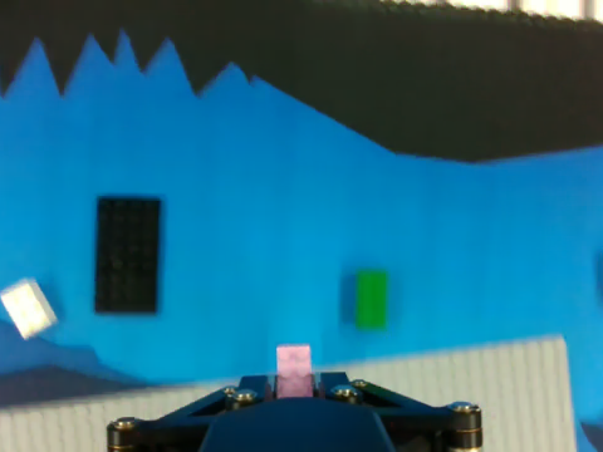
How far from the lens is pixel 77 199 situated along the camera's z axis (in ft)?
0.96

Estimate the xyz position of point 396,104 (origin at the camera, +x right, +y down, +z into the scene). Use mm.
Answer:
(50, -63, 299)

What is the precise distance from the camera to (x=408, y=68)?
0.30 m

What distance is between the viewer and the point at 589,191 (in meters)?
0.30

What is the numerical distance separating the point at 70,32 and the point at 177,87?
0.06m

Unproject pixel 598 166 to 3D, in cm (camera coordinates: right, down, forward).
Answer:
(15.7, -3.2, 30.3)

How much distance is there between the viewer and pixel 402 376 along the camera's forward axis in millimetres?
300

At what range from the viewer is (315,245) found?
299 mm

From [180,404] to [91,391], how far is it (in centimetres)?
4.7

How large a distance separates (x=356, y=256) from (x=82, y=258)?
0.14 meters

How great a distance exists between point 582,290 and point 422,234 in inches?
3.58

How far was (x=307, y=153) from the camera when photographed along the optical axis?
0.30 meters

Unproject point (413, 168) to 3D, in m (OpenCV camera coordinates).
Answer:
(0.059, -0.030, 0.300)

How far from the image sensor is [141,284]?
29.5 centimetres

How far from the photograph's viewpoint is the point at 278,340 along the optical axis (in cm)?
29.9

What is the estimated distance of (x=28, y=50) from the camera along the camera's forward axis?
0.29 meters

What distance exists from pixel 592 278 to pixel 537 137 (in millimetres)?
81

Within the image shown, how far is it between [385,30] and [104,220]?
17.6cm
